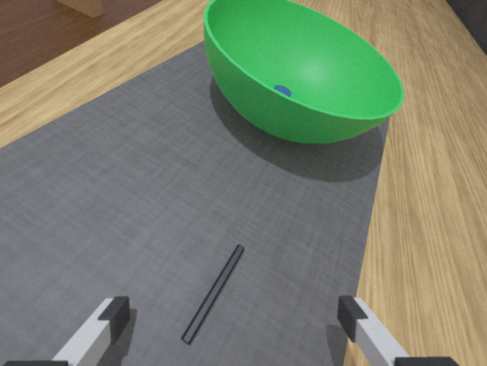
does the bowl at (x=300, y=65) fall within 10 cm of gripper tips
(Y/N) N
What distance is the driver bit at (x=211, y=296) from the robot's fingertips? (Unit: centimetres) Looks like 2.5 cm.
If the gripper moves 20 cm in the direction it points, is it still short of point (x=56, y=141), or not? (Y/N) N
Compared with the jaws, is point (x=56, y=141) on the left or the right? Left, that's it.
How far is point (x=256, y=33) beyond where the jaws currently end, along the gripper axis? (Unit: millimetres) About 192 mm along the axis.
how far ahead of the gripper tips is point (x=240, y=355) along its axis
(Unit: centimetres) About 0.7 cm, forward only.
